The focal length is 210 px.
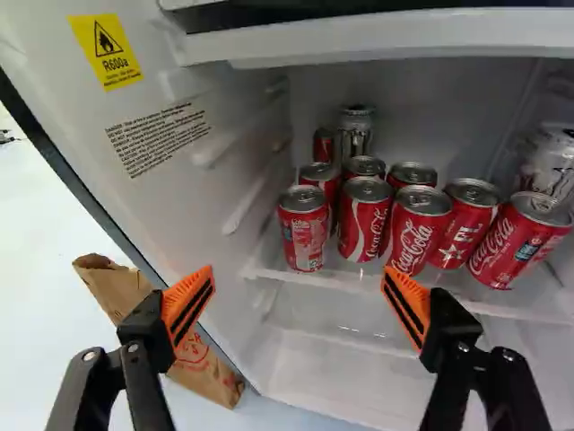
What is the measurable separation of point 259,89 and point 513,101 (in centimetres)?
37.5

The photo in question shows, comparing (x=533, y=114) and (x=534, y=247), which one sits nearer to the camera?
(x=534, y=247)

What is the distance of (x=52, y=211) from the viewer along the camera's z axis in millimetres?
1164

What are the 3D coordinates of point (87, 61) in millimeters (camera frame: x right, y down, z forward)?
(-104, -81, 102)

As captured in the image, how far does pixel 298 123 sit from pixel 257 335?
0.394 meters

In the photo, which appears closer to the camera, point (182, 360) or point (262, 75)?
point (262, 75)

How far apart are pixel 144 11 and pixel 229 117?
0.331 ft

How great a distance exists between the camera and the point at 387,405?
46.9 cm

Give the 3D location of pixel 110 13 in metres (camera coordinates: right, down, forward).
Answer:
(-0.098, -0.112, 0.107)

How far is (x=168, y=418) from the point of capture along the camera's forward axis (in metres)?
0.078

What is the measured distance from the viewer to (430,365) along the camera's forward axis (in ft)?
0.377

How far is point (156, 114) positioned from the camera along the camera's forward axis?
0.143 metres

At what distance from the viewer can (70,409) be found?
7.8 cm

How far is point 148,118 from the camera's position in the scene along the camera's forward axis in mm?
138

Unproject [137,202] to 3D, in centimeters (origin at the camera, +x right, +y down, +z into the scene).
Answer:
(-10.3, -1.5, 13.8)

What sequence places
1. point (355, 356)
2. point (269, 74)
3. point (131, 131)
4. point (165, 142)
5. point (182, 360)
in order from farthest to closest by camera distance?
1. point (355, 356)
2. point (182, 360)
3. point (269, 74)
4. point (165, 142)
5. point (131, 131)

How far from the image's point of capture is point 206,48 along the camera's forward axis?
0.463 ft

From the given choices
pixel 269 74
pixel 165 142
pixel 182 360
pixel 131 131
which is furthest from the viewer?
pixel 182 360

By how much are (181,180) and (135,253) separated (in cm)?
6.6

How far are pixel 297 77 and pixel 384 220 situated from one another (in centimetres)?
28.8

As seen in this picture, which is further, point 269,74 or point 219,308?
point 269,74

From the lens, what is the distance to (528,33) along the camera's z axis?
3.95 inches

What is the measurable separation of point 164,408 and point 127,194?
0.381 feet
